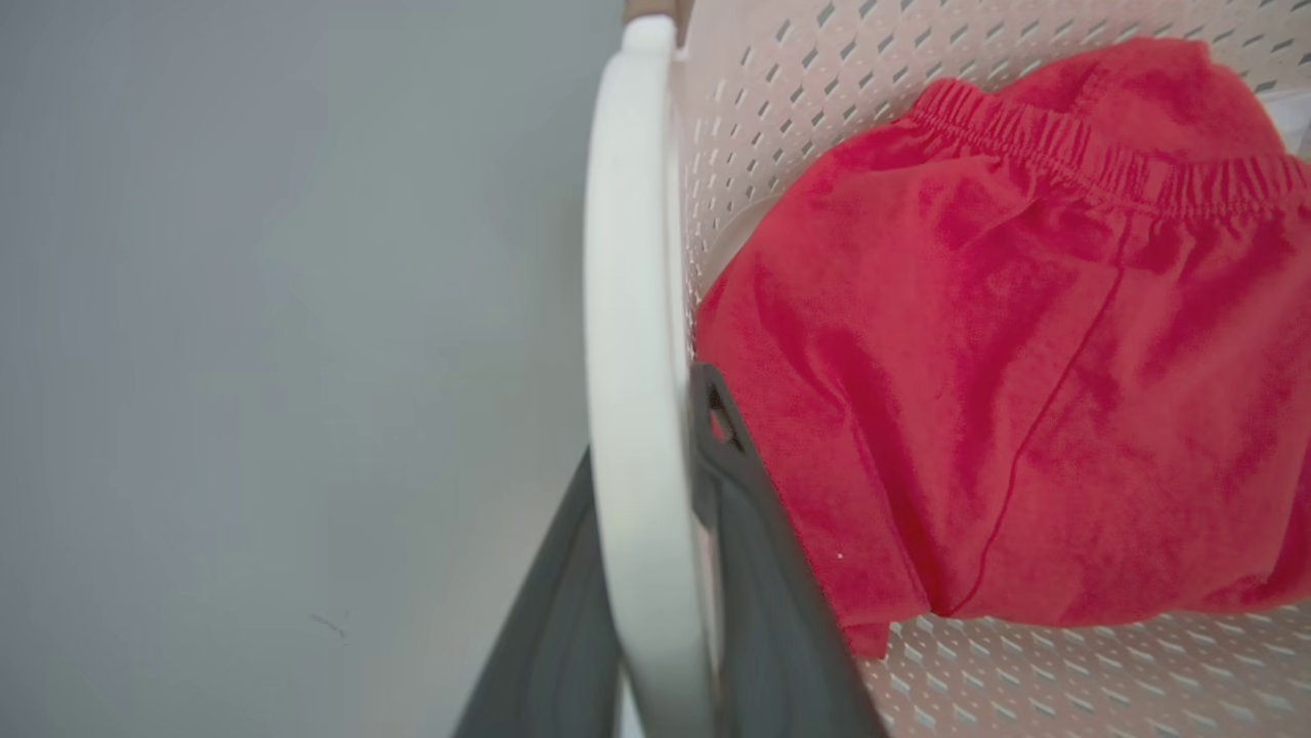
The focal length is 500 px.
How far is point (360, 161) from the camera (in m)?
0.22
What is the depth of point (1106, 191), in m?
0.14
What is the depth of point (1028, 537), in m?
0.14
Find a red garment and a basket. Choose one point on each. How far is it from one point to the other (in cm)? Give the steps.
Red garment: at (1004, 316), depth: about 13.9 cm
Basket: at (744, 80), depth: about 12.4 cm
Gap in the image plane: about 9.6 cm
Depth gap = 13.9 - 12.4 = 1.5 cm
Straight-line distance = sqrt(gap in the image plane^2 + depth gap^2) = sqrt(9.6^2 + 1.5^2) = 9.7 cm
